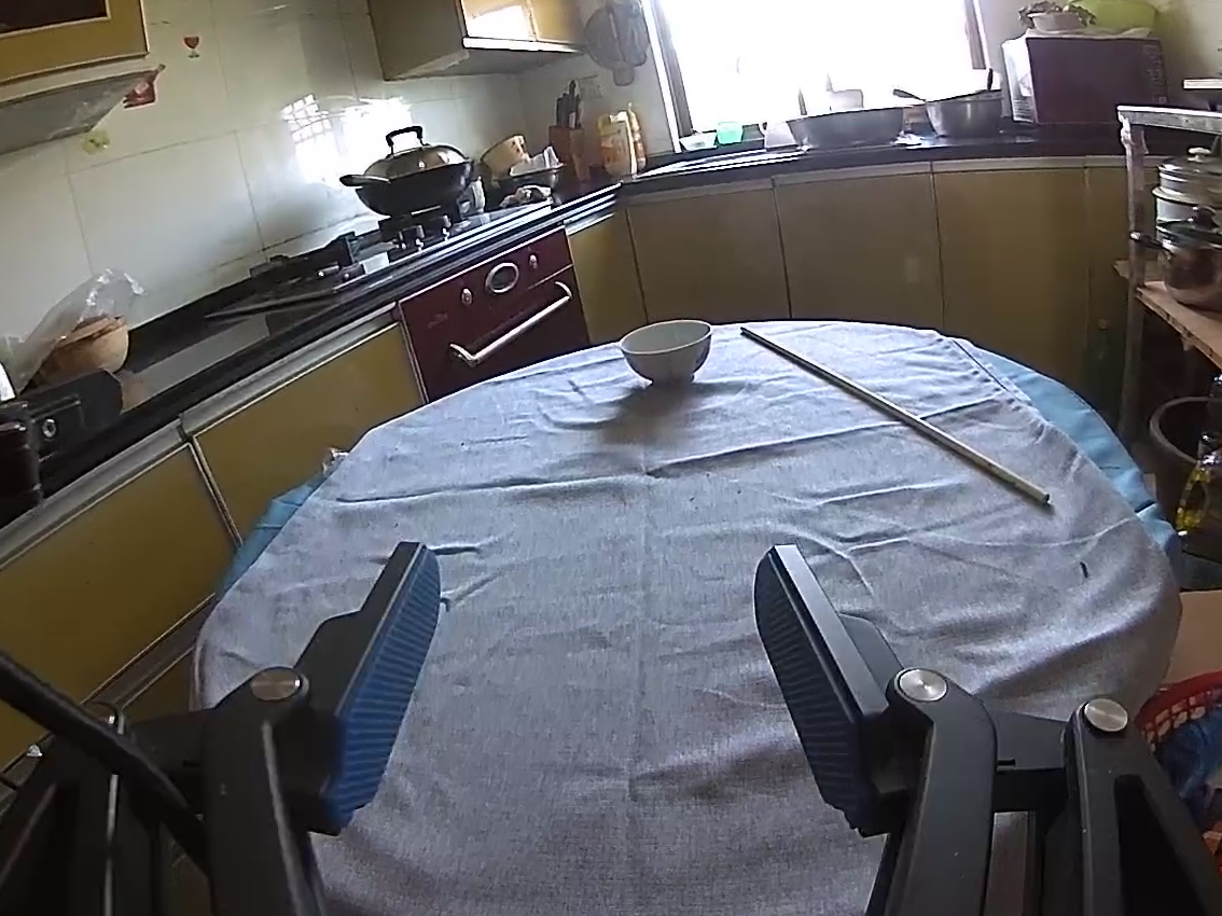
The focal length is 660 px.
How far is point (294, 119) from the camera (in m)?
1.47
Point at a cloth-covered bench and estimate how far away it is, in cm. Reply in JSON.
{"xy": [635, 698], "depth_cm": 36.3}
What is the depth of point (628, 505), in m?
0.57
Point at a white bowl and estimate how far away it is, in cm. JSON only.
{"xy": [667, 350], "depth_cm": 83.4}
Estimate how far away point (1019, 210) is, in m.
1.35
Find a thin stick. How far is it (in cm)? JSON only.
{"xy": [893, 413], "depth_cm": 61.0}
